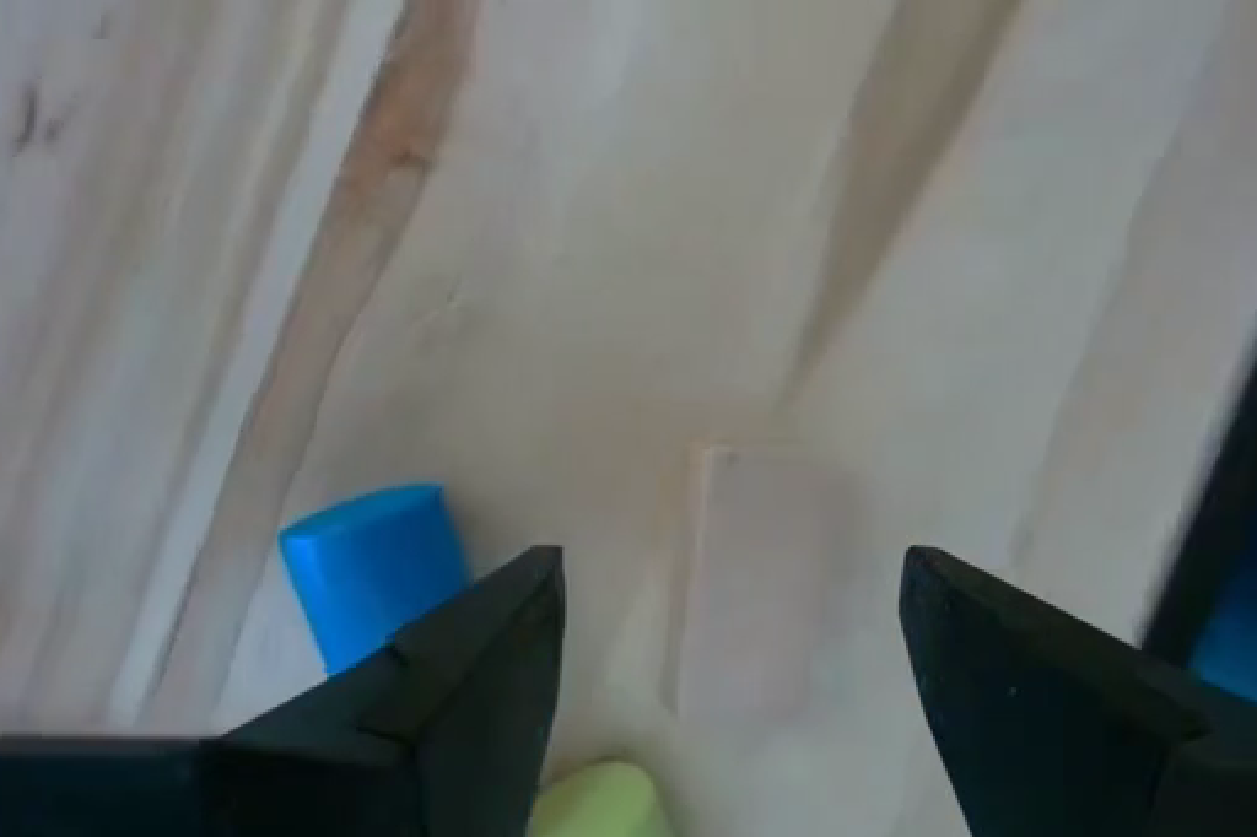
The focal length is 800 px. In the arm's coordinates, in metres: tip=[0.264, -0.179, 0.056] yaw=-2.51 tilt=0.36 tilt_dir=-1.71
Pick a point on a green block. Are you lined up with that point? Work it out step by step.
Green block: pixel (600, 823)
Going straight down, the gripper lands at: (637, 501)
Offset right in the image ≈ -0.012 m
Offset up in the image ≈ -0.068 m
Image right, in the arm's axes = (cos(yaw), sin(yaw)) = (cos(-2.51), sin(-2.51)) = (-0.807, -0.590)
Image up, in the arm's axes = (-sin(yaw), cos(yaw)) = (0.590, -0.807)
Move = offset right × image right + offset up × image up = -0.012 × (-0.807, -0.590) + (-0.068) × (0.590, -0.807) = (-0.030, 0.062) m
Goal = tip + move = (0.264, -0.179) + (-0.030, 0.062) = (0.234, -0.117) m
Length of the move = √((-0.030)² + 0.062²) = 0.069 m
Lined up (within 0.02 m)? 0.069 ≥ 0.02, so no
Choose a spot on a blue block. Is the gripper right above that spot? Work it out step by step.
Blue block: pixel (371, 570)
Going straight down, the gripper lands at: (637, 501)
Offset right in the image ≈ -0.056 m
Offset up in the image ≈ -0.006 m
Image right, in the arm's axes = (cos(yaw), sin(yaw)) = (cos(-2.51), sin(-2.51)) = (-0.807, -0.590)
Image up, in the arm's axes = (-sin(yaw), cos(yaw)) = (0.590, -0.807)
Move = offset right × image right + offset up × image up = -0.056 × (-0.807, -0.590) + (-0.006) × (0.590, -0.807) = (0.042, 0.038) m
Goal = tip + move = (0.264, -0.179) + (0.042, 0.038) = (0.306, -0.141) m
Length of the move = √(0.042² + 0.038²) = 0.057 m
Lined up (within 0.02 m)? 0.057 ≥ 0.02, so no
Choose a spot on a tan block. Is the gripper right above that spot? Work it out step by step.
Tan block: pixel (742, 590)
Going straight down, the gripper lands at: (637, 501)
Offset right in the image ≈ 0.026 m
Offset up in the image ≈ -0.024 m
Image right, in the arm's axes = (cos(yaw), sin(yaw)) = (cos(-2.51), sin(-2.51)) = (-0.807, -0.590)
Image up, in the arm's axes = (-sin(yaw), cos(yaw)) = (0.590, -0.807)
Move = offset right × image right + offset up × image up = 0.026 × (-0.807, -0.590) + (-0.024) × (0.590, -0.807) = (-0.035, 0.004) m
Goal = tip + move = (0.264, -0.179) + (-0.035, 0.004) = (0.229, -0.175) m
Length of the move = √((-0.035)² + 0.004²) = 0.035 m
Lined up (within 0.02 m)? 0.035 ≥ 0.02, so no
